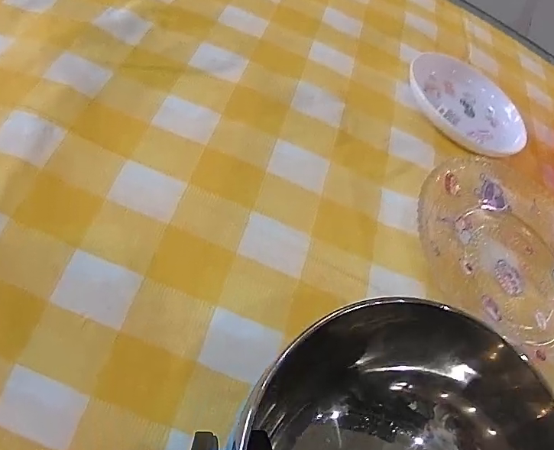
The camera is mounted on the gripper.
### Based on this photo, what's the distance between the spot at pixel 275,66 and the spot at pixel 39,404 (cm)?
23.8 centimetres.

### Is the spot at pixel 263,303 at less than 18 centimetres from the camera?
No.

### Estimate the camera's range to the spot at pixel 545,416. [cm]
17.2 centimetres.

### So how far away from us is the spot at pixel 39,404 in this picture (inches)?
7.1 inches.

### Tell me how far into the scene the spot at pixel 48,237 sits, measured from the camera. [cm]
21.9 centimetres.

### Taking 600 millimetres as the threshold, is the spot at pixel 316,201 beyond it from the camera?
No.

